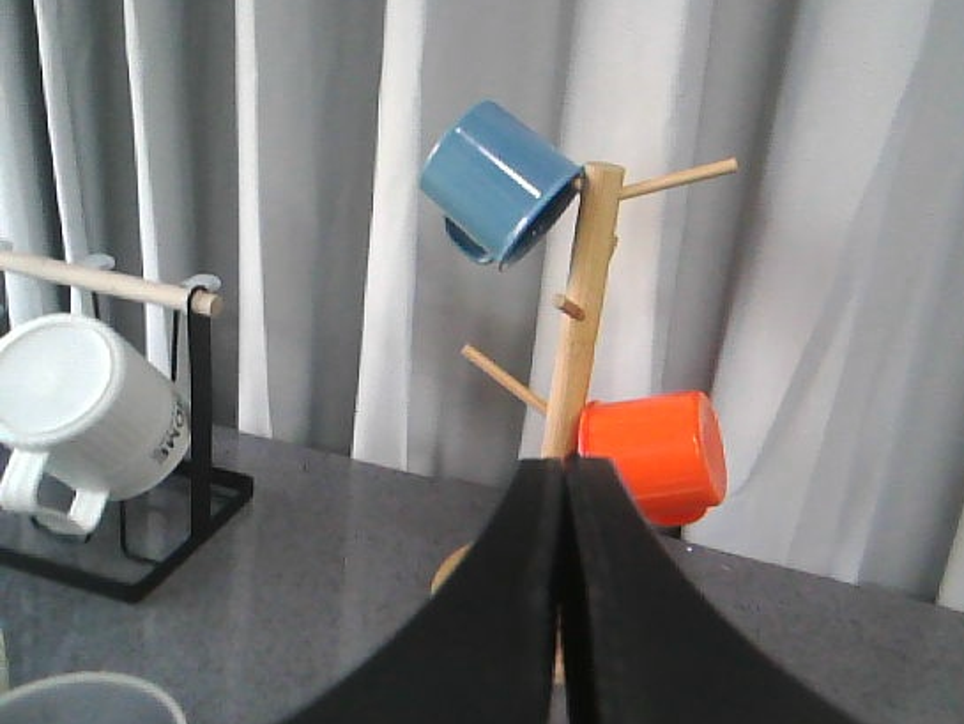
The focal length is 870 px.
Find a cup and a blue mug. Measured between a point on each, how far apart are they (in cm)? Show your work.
Cup: at (92, 418), depth ≈ 46.1 cm
Blue mug: at (501, 184), depth ≈ 45.4 cm
Difference across the image ≈ 24.7 cm
Depth difference = 46.1 - 45.4 = 0.7 cm
Distance = √(difference across the image² + depth difference²) = √(24.7² + 0.7²) = 24.7 cm
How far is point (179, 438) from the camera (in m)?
0.535
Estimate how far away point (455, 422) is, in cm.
69.5
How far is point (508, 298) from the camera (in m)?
0.647
